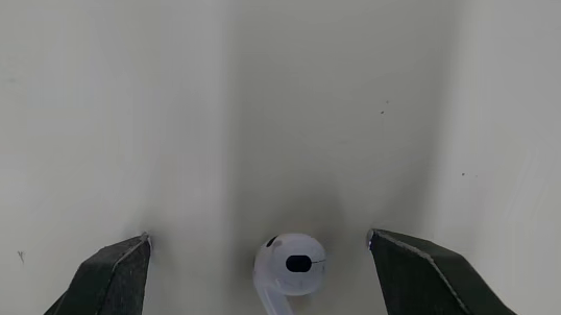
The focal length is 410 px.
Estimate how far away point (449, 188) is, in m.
0.101
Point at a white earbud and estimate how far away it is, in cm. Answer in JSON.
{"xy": [288, 269], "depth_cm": 10.0}
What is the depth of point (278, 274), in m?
0.100
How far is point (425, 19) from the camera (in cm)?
8.8
